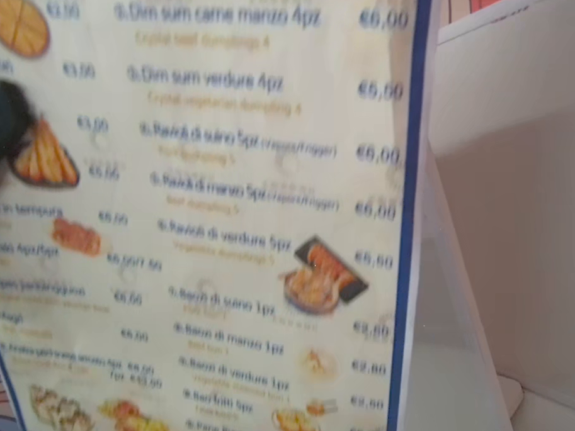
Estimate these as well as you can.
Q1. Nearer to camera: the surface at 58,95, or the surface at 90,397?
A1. The surface at 58,95

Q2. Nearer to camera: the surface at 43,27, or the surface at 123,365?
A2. The surface at 43,27

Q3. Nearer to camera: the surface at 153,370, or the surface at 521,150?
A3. The surface at 153,370

